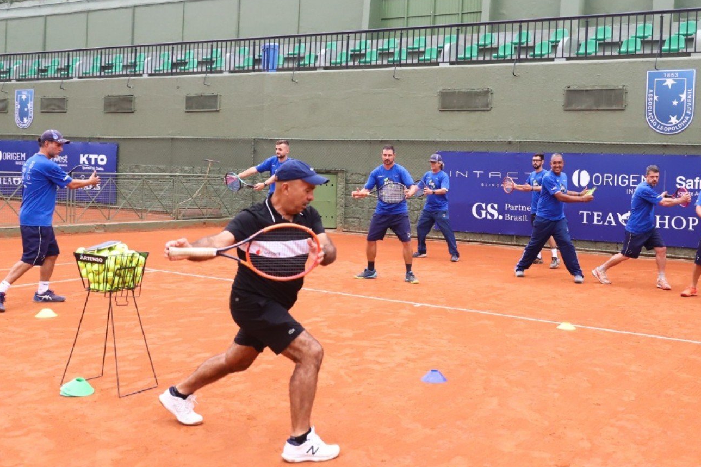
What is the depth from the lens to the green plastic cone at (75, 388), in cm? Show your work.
Edge pixels: (60, 389), (94, 389)
Physical size across the view: about 25.5 cm
Size in the image = 94 - 60 = 34 px
Focal length: about 780 px
Depth = focal length * physical size / size in the image = 780 * 25.5 / 34 = 585.0 cm
